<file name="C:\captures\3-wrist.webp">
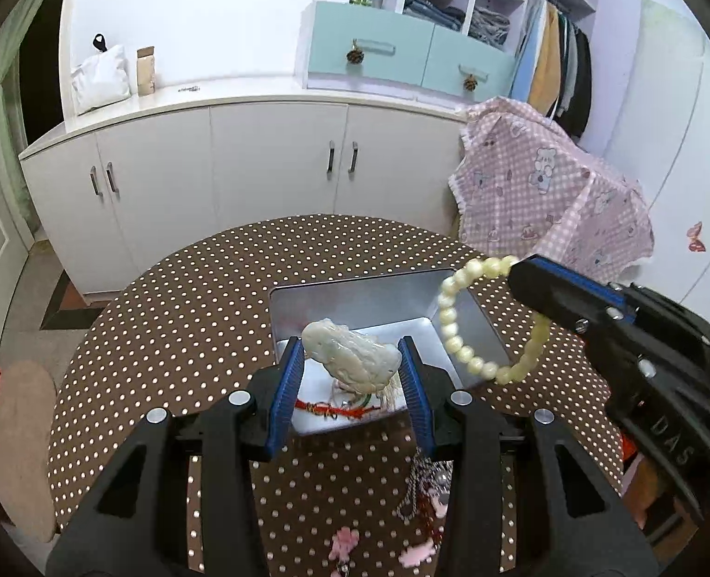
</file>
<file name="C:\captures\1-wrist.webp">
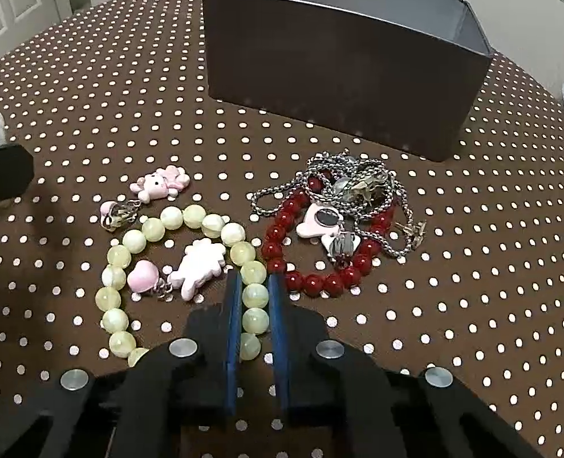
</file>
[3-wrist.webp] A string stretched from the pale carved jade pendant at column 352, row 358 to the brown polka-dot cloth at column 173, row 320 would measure 18.4 centimetres.
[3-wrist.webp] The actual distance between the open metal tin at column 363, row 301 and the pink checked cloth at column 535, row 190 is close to 70.9 centimetres.
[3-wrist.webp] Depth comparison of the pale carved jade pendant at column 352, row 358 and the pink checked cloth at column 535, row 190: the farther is the pink checked cloth.
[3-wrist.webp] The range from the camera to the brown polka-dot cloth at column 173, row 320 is 21.3 centimetres.
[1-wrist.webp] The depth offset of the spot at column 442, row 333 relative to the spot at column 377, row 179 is -2.2 centimetres.
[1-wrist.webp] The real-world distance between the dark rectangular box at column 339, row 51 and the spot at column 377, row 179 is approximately 6.0 centimetres.
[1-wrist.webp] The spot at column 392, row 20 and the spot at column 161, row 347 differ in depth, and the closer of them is the spot at column 161, row 347.
